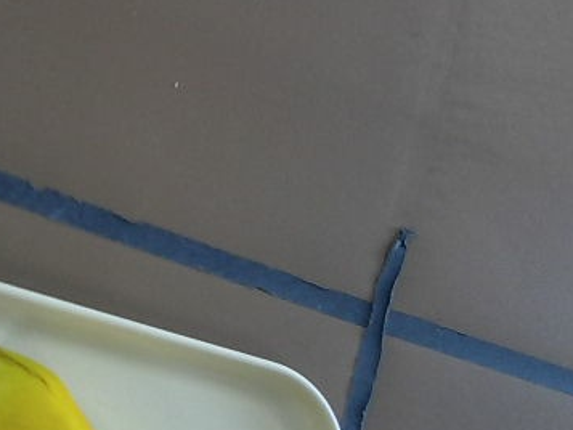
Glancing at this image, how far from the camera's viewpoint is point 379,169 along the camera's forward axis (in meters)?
0.30

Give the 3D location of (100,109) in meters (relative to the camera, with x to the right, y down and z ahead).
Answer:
(-0.066, -0.037, 0.263)

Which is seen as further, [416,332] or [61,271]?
[416,332]

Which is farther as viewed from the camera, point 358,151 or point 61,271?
point 358,151

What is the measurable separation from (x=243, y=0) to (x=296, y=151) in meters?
0.06

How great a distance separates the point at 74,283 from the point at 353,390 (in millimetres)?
110

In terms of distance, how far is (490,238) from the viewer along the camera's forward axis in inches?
12.22

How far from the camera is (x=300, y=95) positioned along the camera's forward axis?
29.1 centimetres

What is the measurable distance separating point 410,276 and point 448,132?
0.207 ft

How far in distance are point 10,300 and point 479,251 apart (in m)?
0.18

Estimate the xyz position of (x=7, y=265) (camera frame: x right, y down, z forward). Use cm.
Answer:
(-9.3, 1.7, 24.3)

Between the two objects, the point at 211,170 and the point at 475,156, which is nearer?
the point at 211,170

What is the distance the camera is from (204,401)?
25.6cm

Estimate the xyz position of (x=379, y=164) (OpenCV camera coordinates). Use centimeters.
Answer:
(3.7, -2.0, 29.8)

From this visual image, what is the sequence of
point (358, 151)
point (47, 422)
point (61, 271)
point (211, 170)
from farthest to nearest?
point (358, 151) > point (211, 170) > point (61, 271) > point (47, 422)

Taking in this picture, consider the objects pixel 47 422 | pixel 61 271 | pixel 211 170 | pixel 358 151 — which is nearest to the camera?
pixel 47 422

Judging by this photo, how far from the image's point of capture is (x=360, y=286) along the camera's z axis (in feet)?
0.94

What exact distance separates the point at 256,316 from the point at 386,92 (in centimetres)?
10.6

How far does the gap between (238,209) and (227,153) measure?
0.02 metres

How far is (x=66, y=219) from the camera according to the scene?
9.96 inches

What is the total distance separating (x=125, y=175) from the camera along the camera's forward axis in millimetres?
263

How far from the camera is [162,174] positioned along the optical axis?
267 mm

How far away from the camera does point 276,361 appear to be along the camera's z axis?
271 millimetres
